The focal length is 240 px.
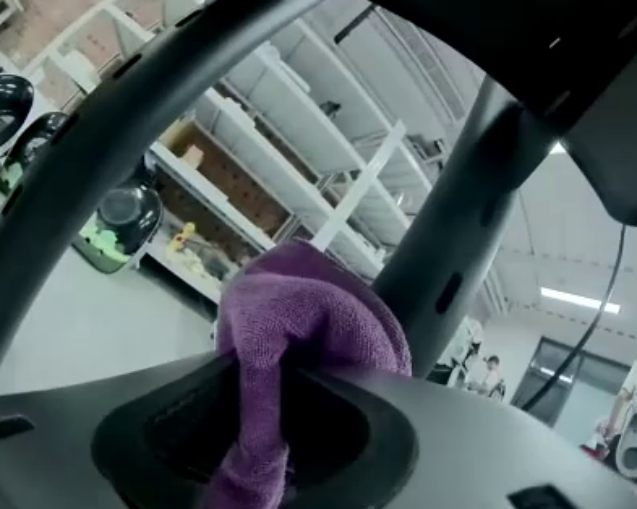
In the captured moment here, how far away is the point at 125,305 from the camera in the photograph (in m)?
0.76

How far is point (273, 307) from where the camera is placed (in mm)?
102

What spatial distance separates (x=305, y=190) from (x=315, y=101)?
1075 mm

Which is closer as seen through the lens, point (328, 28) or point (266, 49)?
point (266, 49)

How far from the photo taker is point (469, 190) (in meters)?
0.13

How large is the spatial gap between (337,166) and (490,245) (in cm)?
189.9

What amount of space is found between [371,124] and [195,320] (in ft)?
6.29

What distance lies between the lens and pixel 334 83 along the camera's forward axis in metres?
1.65

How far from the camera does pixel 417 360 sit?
0.13m

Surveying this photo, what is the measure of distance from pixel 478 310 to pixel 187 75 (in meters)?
5.83

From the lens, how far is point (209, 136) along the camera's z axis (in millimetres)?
1666

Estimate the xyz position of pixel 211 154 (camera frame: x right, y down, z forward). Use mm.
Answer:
(-829, -791, 1713)

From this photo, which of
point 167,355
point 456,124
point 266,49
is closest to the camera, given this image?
point 167,355

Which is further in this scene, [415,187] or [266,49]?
[415,187]

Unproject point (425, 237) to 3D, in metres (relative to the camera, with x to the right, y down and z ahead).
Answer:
(0.058, -0.008, 0.131)

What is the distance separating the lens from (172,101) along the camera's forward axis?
0.356 ft

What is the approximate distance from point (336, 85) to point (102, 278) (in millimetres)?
1969

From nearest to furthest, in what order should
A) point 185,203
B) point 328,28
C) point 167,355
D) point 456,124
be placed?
point 167,355, point 185,203, point 328,28, point 456,124

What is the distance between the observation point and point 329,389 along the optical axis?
3.05 inches

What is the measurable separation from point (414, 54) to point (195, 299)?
2759mm

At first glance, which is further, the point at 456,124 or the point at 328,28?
the point at 456,124

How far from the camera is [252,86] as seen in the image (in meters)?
1.53

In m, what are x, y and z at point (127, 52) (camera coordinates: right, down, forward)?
(-1.287, -1.432, 1.054)
